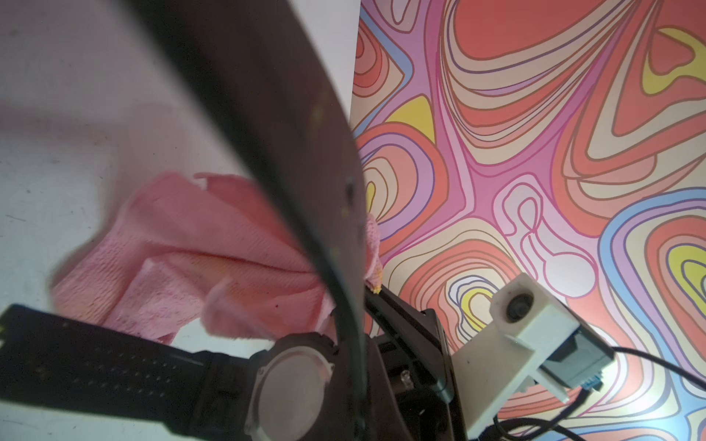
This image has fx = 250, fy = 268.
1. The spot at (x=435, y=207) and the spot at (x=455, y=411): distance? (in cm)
Looks like 44 centimeters.
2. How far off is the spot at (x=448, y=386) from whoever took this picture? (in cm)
Maybe 15 centimeters.
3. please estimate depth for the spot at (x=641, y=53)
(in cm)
About 40 centimeters from the camera.
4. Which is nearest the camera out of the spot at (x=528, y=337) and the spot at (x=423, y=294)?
I'd say the spot at (x=528, y=337).
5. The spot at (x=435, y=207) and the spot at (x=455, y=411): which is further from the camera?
The spot at (x=435, y=207) is the more distant one.
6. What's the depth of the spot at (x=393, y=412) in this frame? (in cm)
That's 6 centimeters.
